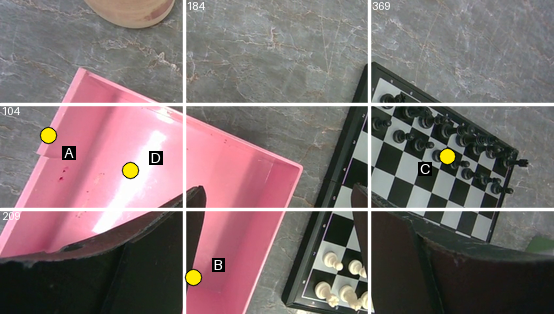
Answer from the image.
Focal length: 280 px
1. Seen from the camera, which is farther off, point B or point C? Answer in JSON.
{"result": "point C"}
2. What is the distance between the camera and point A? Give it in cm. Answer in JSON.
{"result_cm": 16.9}
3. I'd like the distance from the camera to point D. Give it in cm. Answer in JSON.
{"result_cm": 24.9}
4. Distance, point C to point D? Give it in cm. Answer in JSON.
{"result_cm": 36.0}
